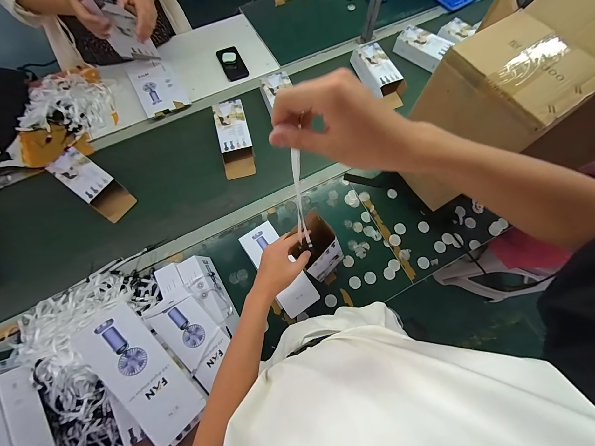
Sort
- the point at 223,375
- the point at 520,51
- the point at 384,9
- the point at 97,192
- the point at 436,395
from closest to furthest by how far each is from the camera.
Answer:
the point at 436,395 → the point at 223,375 → the point at 520,51 → the point at 97,192 → the point at 384,9

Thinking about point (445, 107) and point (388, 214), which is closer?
point (445, 107)

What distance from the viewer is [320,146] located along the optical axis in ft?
0.734

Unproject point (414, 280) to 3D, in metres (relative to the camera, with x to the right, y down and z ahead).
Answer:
(0.340, 0.167, 0.736)

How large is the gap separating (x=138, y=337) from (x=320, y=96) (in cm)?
52.7

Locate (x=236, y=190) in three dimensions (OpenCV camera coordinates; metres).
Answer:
(-0.186, -0.101, 0.783)

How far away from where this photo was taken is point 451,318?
137.6 centimetres

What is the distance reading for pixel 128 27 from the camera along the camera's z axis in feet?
2.420

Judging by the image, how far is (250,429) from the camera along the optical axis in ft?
0.995

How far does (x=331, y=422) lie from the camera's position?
0.803 ft

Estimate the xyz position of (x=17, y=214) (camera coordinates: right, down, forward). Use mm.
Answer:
(-846, -26, 767)

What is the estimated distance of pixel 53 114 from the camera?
2.699 feet

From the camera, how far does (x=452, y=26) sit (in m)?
0.913

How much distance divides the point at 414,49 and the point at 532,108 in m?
0.679

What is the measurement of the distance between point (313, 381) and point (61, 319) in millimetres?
658

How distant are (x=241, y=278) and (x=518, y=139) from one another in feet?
2.207

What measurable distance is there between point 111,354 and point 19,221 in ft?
2.104

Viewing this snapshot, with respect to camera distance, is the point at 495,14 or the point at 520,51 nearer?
the point at 520,51

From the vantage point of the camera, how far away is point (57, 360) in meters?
0.538

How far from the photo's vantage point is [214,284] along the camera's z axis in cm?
64.2

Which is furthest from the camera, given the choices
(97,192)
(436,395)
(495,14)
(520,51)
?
(97,192)

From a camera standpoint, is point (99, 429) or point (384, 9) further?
point (384, 9)

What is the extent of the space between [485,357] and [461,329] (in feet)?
4.499
